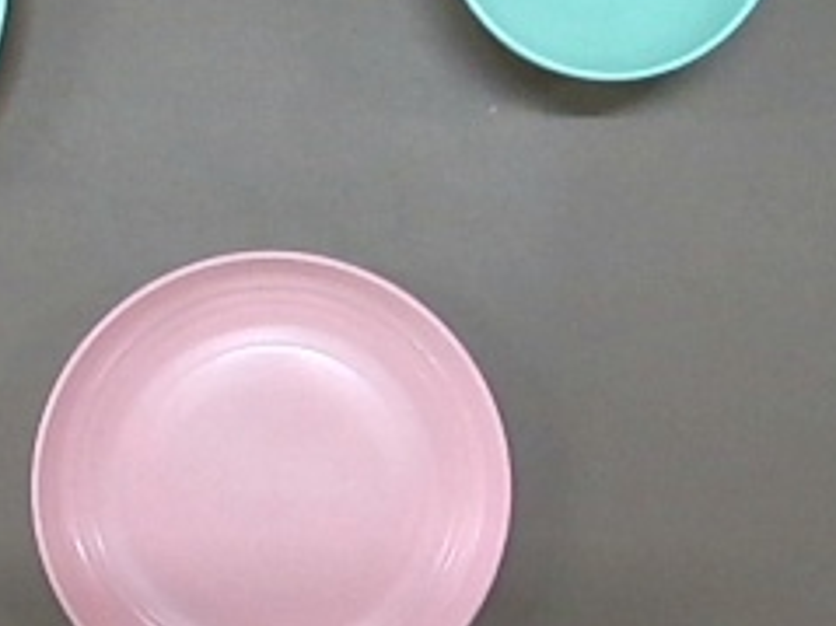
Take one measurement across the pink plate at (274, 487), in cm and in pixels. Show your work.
True size ~ 19.8 cm
Edges: (33, 491), (512, 491)
Size in the image = 512 - 33 = 479 px
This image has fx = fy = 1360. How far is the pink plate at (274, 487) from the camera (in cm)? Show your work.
Depth = focal length * true size / size in the image = 1360 * 19.8 / 479 = 56.2 cm
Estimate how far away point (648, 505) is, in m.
0.58
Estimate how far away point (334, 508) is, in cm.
58.1
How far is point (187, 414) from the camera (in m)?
0.58
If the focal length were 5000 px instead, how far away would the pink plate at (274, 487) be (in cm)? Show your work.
Depth = focal length * true size / size in the image = 5000 * 19.8 / 479 = 206.7 cm
